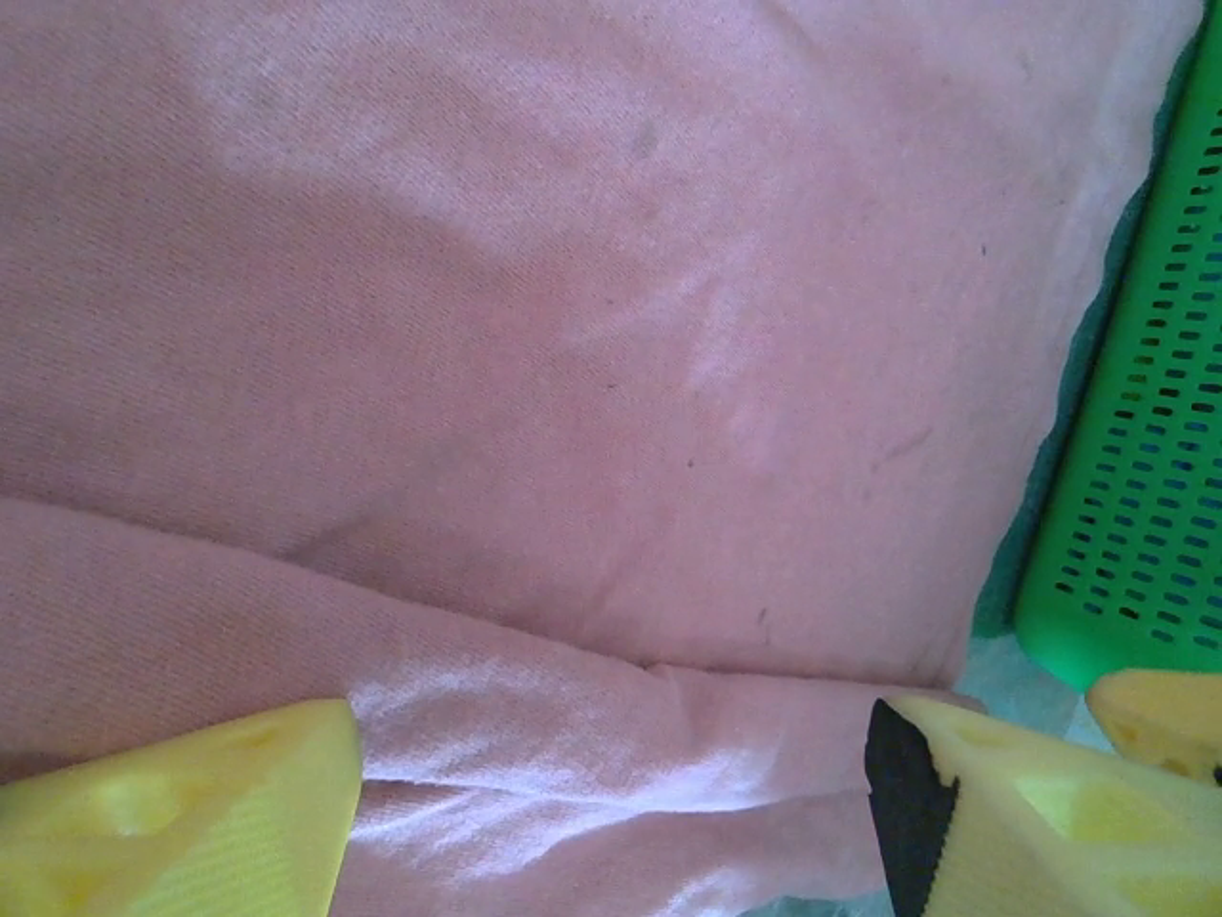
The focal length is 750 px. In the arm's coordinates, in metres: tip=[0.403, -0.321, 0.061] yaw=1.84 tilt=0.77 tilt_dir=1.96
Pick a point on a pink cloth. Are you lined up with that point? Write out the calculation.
Pink cloth: at (548, 381)
Spot straight below the gripper: (437, 612)
Offset right in the picture ≈ 0.026 m
Offset up in the picture ≈ 0.033 m
Picture right, in the arm's axes = (cos(yaw), sin(yaw)) = (cos(1.84), sin(1.84)) = (-0.266, 0.964)
Picture up, in the arm's axes = (-sin(yaw), cos(yaw)) = (-0.964, -0.266)
Move = offset right × picture right + offset up × picture up = 0.026 × (-0.266, 0.964) + 0.033 × (-0.964, -0.266) = (-0.039, 0.016) m
New position = tip + move = (0.403, -0.321) + (-0.039, 0.016) = (0.364, -0.305) m
Distance to move = √((-0.039)² + 0.016²) = 0.042 m
Lined up (within 0.02 m)? 0.042 ≥ 0.02, so no
